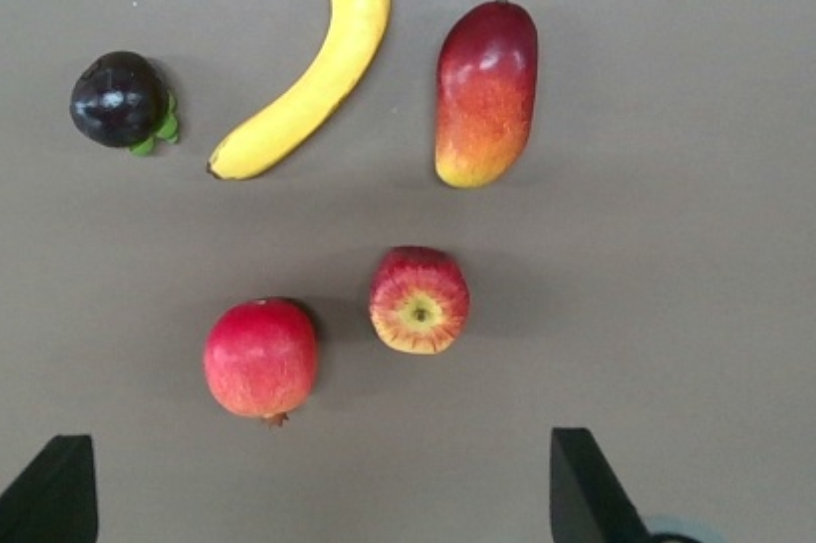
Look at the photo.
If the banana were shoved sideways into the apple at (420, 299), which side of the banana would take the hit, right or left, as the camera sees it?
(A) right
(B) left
(A) right
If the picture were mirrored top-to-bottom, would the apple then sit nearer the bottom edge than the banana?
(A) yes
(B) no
(B) no
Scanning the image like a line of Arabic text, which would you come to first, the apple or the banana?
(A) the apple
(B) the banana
(A) the apple
